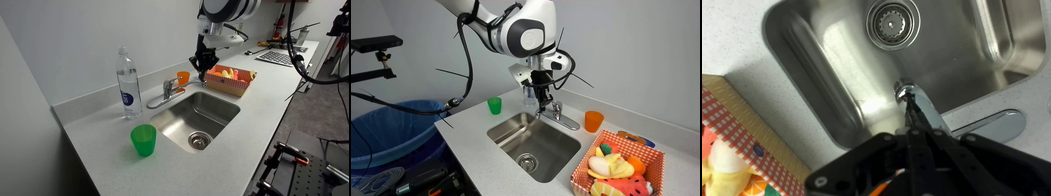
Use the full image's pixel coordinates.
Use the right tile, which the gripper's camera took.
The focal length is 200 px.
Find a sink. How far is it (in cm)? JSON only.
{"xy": [947, 55], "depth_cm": 45.7}
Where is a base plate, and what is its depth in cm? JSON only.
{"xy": [999, 125], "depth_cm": 34.0}
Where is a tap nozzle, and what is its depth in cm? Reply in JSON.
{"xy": [927, 107], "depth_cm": 19.5}
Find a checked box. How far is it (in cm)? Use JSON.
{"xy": [757, 127], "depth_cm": 29.8}
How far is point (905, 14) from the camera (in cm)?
43.3
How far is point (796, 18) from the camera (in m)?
0.39
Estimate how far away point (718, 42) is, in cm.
28.4
